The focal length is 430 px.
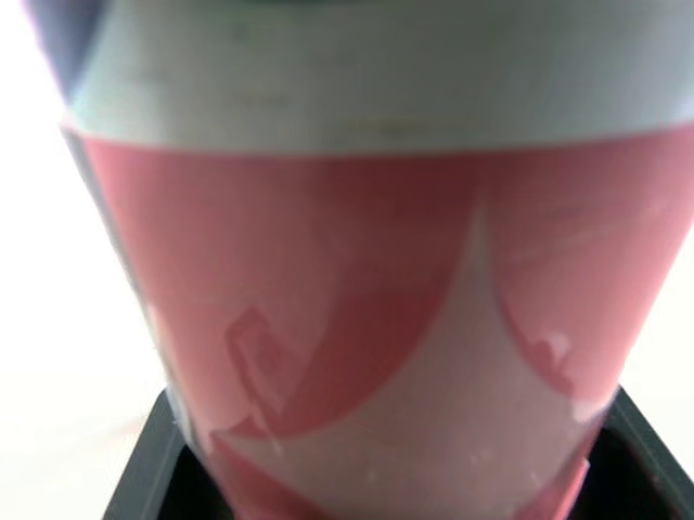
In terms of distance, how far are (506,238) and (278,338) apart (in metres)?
0.046

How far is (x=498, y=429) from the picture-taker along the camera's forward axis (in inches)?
2.39

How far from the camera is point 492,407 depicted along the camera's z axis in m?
0.061

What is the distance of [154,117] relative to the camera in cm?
7.7

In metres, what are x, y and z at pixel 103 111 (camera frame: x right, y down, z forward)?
(-0.059, -0.036, 0.101)

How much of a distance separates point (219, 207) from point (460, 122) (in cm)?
3.8

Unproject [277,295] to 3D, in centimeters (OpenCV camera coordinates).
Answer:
(-1.0, 0.5, 6.1)

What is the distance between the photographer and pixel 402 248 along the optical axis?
6.1 centimetres

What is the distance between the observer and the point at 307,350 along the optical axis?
0.060m

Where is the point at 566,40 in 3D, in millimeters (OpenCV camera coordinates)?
(51, -51, 98)

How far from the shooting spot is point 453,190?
5.9 centimetres

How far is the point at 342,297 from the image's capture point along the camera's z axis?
0.060m

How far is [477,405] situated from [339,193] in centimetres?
3.6

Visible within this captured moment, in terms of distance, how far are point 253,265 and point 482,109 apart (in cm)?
4.3

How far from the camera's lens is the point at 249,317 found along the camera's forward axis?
6.4 cm

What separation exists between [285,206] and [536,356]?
0.154 ft

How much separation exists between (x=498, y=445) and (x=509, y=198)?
4.0cm

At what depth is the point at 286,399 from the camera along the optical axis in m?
0.061
